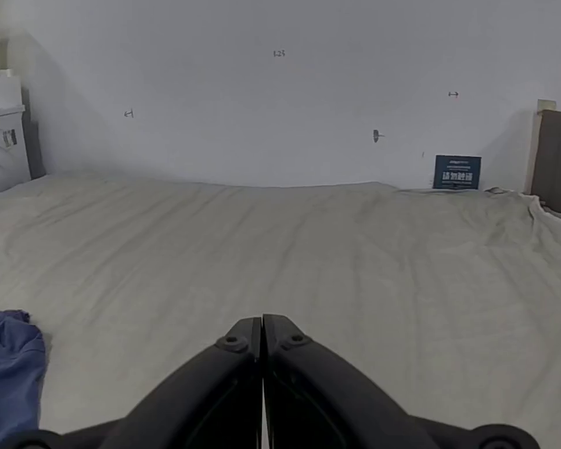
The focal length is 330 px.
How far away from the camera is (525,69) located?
872 mm

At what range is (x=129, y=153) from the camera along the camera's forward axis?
128.8 centimetres

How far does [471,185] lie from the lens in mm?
1079

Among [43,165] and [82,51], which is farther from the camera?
[43,165]

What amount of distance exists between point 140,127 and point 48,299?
92.4 centimetres

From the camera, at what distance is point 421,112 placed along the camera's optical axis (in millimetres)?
1018

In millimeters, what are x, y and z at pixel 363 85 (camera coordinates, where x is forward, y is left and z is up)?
(1020, -284, 462)

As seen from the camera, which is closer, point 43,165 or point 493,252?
point 493,252

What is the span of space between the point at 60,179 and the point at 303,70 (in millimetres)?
1103

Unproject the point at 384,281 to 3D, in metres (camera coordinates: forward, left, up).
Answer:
(0.579, -0.188, -0.106)

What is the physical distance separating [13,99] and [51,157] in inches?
14.46

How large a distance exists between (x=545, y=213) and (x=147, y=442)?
1021mm

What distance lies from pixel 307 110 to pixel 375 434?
1.124 meters

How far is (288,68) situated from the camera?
1.042 m

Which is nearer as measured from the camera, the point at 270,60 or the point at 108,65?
the point at 270,60

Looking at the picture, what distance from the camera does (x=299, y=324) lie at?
48.7 centimetres

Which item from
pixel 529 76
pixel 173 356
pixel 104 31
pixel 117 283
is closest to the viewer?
pixel 173 356

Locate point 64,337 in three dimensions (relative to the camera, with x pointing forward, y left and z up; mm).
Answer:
(426, 328, -187)

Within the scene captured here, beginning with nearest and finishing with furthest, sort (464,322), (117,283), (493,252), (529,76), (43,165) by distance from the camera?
(464,322) → (117,283) → (493,252) → (529,76) → (43,165)

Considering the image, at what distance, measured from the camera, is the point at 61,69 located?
1.196m

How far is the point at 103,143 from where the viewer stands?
1298 millimetres

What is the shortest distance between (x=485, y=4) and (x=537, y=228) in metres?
0.768

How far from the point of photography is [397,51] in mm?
952
